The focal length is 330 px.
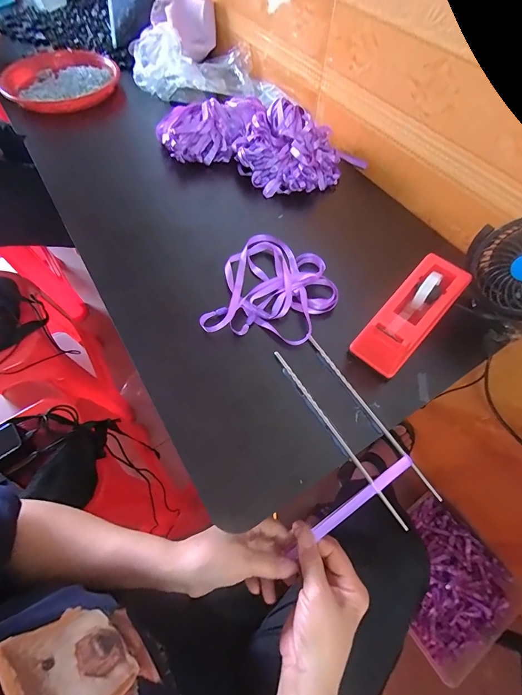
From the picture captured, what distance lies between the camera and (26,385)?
114.3 centimetres

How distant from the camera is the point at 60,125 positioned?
29.62 inches

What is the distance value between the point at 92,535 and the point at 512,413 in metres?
0.666

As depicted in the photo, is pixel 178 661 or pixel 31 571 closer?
pixel 31 571

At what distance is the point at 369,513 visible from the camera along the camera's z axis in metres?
0.438

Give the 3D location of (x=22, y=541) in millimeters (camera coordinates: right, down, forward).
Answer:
(-225, 184, 311)

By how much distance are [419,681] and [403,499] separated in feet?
1.854

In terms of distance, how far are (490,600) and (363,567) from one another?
661 millimetres

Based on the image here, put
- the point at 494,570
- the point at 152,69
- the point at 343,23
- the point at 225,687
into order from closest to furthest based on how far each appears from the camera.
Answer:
the point at 225,687 → the point at 343,23 → the point at 152,69 → the point at 494,570

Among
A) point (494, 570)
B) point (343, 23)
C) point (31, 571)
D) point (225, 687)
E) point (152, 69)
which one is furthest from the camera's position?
point (494, 570)

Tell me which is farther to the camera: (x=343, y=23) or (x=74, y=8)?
(x=74, y=8)

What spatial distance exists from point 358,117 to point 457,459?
81.2cm

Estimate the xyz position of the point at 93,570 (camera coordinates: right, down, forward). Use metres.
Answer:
(-0.163, 0.217, 0.320)

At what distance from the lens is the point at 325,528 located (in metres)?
0.345

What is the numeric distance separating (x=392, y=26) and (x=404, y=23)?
0.020m

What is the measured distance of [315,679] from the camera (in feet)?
0.883

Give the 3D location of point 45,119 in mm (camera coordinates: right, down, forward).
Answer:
(-473, -502, 723)

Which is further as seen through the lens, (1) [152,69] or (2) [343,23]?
(1) [152,69]

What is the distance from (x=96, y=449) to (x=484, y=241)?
681 mm

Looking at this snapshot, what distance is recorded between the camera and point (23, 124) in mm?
728

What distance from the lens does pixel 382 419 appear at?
368 mm

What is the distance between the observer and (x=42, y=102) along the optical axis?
0.671 metres

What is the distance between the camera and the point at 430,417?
0.864 meters
